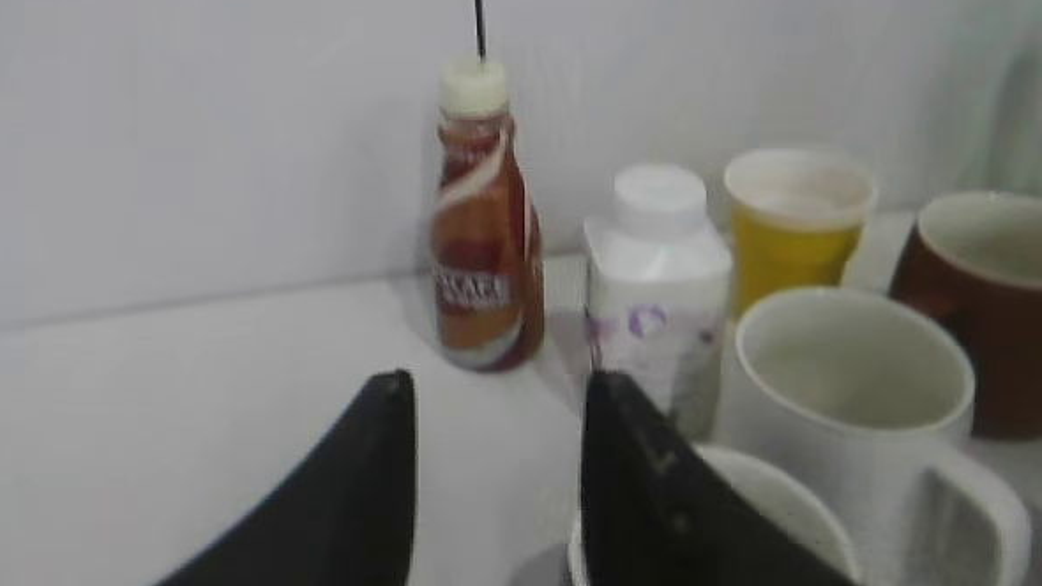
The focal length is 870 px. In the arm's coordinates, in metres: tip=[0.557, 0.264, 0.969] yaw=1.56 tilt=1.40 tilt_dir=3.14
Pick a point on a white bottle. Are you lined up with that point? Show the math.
White bottle: at (659, 260)
Going straight down, the gripper lands: below the image
Error right in the image ≈ 0.067 m
Error up in the image ≈ 0.211 m
Image right, in the arm's axes = (cos(yaw), sin(yaw)) = (cos(1.56), sin(1.56)) = (0.011, 1.000)
Image up, in the arm's axes = (-sin(yaw), cos(yaw)) = (-1.000, 0.011)
Move = error right × image right + error up × image up = 0.067 × (0.011, 1.000) + 0.211 × (-1.000, 0.011) = (-0.210, 0.069) m
Target = tip + move = (0.557, 0.264) + (-0.210, 0.069) = (0.347, 0.333) m
Length of the move = √((-0.210)² + 0.069²) = 0.221 m
Lined up (within 0.02 m)? 0.221 ≥ 0.02, so no
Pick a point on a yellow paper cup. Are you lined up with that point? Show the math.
Yellow paper cup: at (800, 202)
Going straight down, the gripper lands: below the image
Error right in the image ≈ 0.156 m
Error up in the image ≈ 0.300 m
Image right, in the arm's axes = (cos(yaw), sin(yaw)) = (cos(1.56), sin(1.56)) = (0.011, 1.000)
Image up, in the arm's axes = (-sin(yaw), cos(yaw)) = (-1.000, 0.011)
Move = error right × image right + error up × image up = 0.156 × (0.011, 1.000) + 0.300 × (-1.000, 0.011) = (-0.298, 0.159) m
Target = tip + move = (0.557, 0.264) + (-0.298, 0.159) = (0.259, 0.423) m
Length of the move = √((-0.298)² + 0.159²) = 0.338 m
Lined up (within 0.02 m)? 0.338 ≥ 0.02, so no
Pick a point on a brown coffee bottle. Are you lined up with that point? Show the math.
Brown coffee bottle: at (486, 246)
Going straight down, the gripper lands: below the image
Error right in the image ≈ -0.006 m
Error up in the image ≈ 0.257 m
Image right, in the arm's axes = (cos(yaw), sin(yaw)) = (cos(1.56), sin(1.56)) = (0.011, 1.000)
Image up, in the arm's axes = (-sin(yaw), cos(yaw)) = (-1.000, 0.011)
Move = error right × image right + error up × image up = -0.006 × (0.011, 1.000) + 0.257 × (-1.000, 0.011) = (-0.257, -0.003) m
Target = tip + move = (0.557, 0.264) + (-0.257, -0.003) = (0.300, 0.261) m
Length of the move = √((-0.257)² + (-0.003)²) = 0.257 m
Lined up (within 0.02 m)? 0.257 ≥ 0.02, so no
